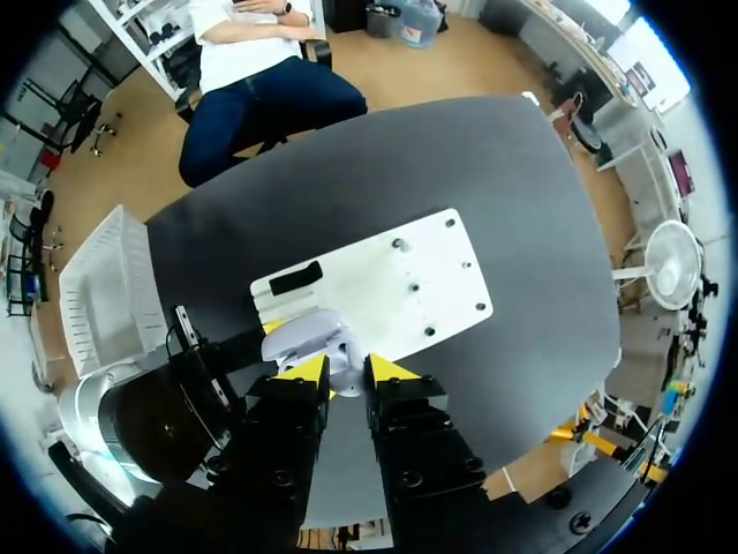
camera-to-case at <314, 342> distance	12 cm
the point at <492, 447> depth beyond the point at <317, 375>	19 cm
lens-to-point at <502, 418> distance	29 cm
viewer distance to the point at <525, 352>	30 cm
